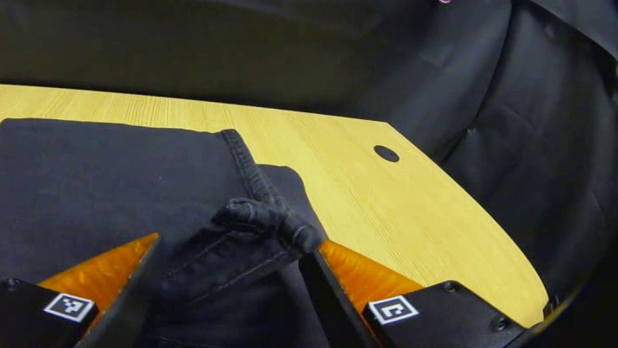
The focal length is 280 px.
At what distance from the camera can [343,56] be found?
0.48 metres

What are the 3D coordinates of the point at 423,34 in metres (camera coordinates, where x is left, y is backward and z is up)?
(-0.287, -0.526, 0.341)

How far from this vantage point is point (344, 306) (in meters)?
0.09

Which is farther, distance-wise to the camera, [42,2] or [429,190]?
[429,190]

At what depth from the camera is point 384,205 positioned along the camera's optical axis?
38.1 centimetres

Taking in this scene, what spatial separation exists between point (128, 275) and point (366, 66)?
559 millimetres

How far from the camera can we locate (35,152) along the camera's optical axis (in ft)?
0.50

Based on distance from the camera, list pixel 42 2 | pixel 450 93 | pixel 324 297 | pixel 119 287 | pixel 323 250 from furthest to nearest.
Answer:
pixel 450 93, pixel 42 2, pixel 323 250, pixel 324 297, pixel 119 287

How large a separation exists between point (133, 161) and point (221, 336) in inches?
6.96

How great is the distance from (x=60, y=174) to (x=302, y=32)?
41.2 cm

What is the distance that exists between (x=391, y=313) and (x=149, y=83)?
1.442 ft

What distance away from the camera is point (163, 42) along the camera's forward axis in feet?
1.02

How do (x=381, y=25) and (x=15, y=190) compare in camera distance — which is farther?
(x=381, y=25)

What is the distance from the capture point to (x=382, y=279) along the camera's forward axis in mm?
107

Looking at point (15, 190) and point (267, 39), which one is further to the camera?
point (267, 39)

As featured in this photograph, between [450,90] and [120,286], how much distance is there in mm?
905

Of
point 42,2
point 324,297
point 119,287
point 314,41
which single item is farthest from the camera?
point 314,41

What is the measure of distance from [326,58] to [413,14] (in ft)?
0.80

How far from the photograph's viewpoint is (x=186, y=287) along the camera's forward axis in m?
0.13

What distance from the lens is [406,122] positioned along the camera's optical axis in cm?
74.7

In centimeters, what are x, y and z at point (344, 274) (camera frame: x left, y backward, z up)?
(-1.8, -11.4, -5.0)

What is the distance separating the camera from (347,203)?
35.3 cm

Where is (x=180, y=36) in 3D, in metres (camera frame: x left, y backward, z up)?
(0.176, -0.316, 0.222)
